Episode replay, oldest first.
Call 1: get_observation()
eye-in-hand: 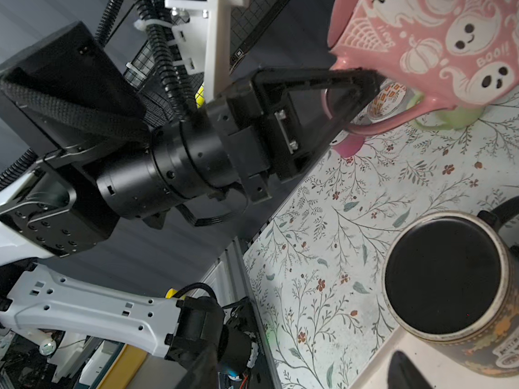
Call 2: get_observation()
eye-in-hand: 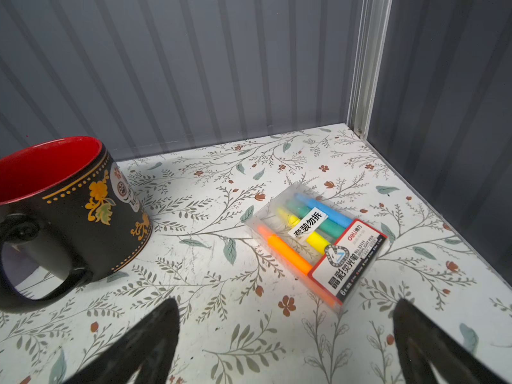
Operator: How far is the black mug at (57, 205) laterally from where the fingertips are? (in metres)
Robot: Left: 0.192 metres
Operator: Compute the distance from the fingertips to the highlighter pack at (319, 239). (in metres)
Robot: About 0.147 metres
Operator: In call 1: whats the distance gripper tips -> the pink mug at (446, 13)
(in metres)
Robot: About 0.174 metres
